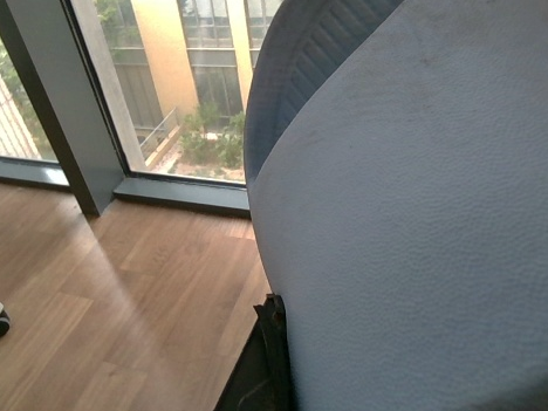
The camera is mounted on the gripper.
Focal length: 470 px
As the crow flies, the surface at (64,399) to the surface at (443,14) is 914 mm.
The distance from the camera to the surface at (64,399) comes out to 814 mm.
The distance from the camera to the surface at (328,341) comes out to 73 mm.
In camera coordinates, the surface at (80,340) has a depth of 916 mm.
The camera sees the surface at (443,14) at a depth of 93 mm.
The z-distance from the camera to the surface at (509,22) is 86 mm.
